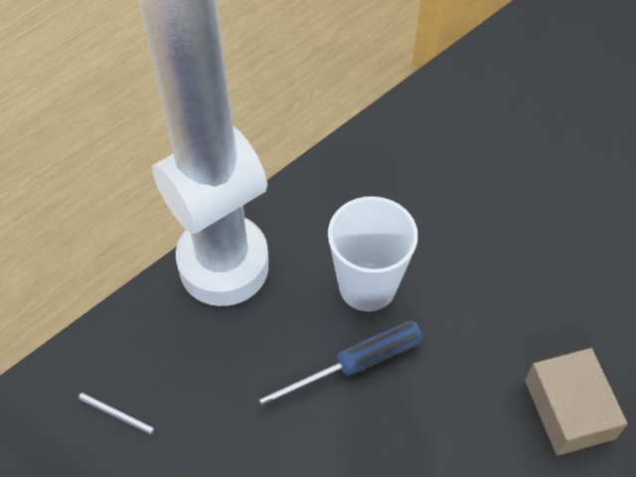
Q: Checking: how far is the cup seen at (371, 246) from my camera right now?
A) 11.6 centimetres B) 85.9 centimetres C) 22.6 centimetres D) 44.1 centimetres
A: B) 85.9 centimetres
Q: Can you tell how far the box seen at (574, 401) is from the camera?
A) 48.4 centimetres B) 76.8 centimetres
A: B) 76.8 centimetres
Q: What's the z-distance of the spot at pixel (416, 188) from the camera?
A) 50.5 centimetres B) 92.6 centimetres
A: B) 92.6 centimetres
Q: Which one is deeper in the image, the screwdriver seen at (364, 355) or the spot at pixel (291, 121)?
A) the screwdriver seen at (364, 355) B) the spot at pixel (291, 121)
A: B) the spot at pixel (291, 121)
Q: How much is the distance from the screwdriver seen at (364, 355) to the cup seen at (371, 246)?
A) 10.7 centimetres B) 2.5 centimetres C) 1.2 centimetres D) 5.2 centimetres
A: A) 10.7 centimetres
